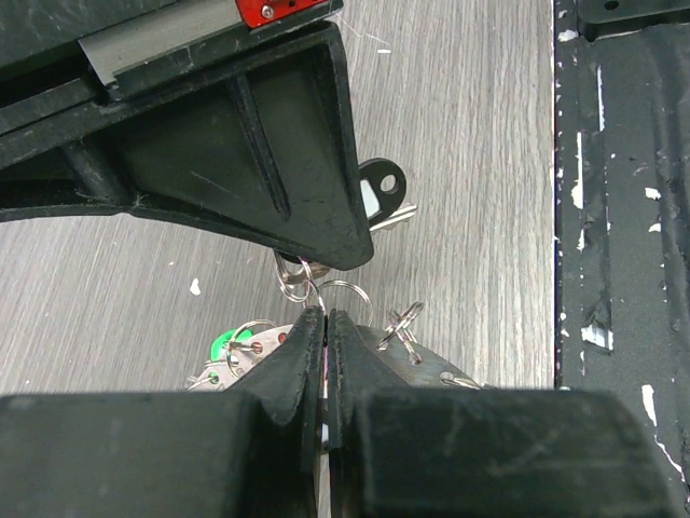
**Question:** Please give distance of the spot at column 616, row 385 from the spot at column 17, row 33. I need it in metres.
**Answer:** About 0.209 m

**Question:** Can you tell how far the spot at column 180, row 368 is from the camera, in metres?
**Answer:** About 0.252 m

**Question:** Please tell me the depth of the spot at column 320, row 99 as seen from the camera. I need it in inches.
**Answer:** About 4.6 in

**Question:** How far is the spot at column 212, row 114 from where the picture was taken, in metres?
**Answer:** About 0.111 m

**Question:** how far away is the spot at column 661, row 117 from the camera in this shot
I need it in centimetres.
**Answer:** About 21.4 cm

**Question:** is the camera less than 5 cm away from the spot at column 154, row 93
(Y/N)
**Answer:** N

